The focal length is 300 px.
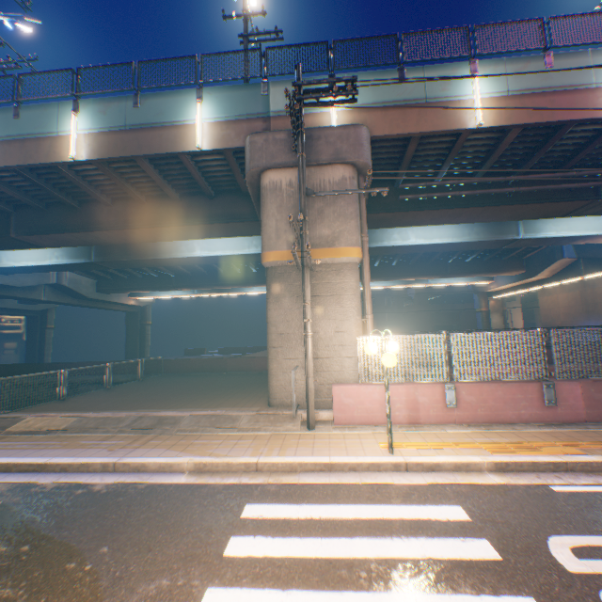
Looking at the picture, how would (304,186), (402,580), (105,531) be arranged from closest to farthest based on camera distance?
(402,580) < (105,531) < (304,186)

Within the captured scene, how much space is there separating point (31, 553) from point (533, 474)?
24.6ft

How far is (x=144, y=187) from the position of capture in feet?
46.6

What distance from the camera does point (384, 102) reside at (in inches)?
428

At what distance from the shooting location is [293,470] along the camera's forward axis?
5629mm

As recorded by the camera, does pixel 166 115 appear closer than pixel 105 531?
No

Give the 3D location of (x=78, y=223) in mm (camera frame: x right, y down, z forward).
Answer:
(-11190, -3903, 15141)

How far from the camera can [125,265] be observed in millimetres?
21938

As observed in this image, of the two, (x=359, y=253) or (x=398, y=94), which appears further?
(x=398, y=94)

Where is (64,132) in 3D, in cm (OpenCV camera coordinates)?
(-928, -662, 1180)

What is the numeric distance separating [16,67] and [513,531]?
22.2 meters

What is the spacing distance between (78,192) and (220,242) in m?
7.88

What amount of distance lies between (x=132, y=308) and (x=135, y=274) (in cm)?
1186

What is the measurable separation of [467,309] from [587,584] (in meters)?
52.6

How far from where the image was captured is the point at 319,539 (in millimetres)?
3775

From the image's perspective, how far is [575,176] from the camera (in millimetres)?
13133

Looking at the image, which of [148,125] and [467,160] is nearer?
[148,125]

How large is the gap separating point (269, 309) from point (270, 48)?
9.91 m

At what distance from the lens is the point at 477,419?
7434mm

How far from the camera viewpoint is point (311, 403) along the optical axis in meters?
7.51

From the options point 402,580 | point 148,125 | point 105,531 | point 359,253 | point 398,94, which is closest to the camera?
point 402,580

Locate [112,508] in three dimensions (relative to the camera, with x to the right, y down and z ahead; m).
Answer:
(-2.91, 3.19, 4.64)

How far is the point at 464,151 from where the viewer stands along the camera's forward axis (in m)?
12.1
